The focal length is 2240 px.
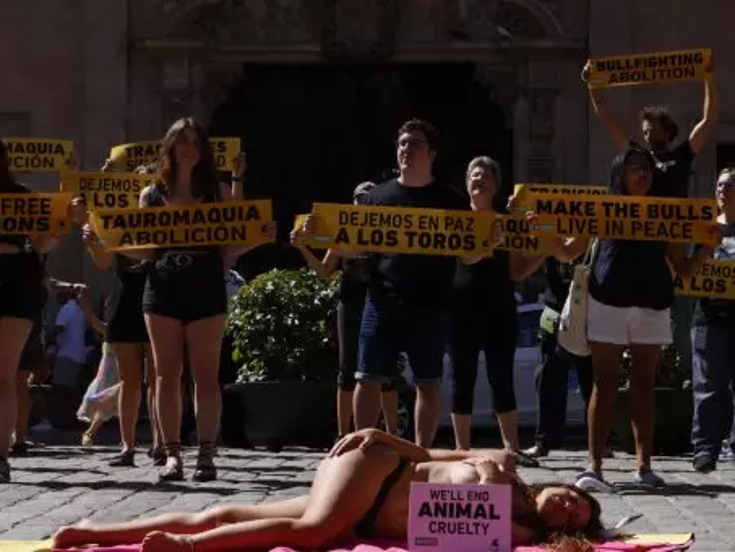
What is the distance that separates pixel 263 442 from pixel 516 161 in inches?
410

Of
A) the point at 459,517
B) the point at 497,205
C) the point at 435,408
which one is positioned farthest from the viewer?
the point at 497,205

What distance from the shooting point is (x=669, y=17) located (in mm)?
25730

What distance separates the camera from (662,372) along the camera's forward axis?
53.1 ft

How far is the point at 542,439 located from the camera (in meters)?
15.7

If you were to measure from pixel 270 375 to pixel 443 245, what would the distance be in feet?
14.5

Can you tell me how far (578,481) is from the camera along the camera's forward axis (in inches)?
467

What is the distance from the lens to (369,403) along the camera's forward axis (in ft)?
38.2

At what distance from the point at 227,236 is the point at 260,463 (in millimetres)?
2419

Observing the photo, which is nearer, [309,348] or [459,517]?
[459,517]

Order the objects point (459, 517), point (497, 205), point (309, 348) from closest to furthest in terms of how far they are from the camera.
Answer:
1. point (459, 517)
2. point (309, 348)
3. point (497, 205)

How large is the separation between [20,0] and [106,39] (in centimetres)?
114

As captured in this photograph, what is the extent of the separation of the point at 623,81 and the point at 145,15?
43.0ft

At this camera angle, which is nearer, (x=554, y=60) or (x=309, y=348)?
(x=309, y=348)

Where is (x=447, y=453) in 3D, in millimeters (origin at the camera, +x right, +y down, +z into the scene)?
(298, 666, 8386)

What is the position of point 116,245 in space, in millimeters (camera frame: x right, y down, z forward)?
(-1384, -165, 12369)

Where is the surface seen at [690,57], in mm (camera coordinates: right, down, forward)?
(1965, -1328, 13586)

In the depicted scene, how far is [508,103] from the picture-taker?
85.2 ft

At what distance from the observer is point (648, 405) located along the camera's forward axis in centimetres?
1210

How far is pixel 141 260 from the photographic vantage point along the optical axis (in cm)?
1291

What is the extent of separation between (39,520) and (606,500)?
2.88 meters

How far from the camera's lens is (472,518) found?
7739mm

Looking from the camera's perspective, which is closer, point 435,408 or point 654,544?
point 654,544
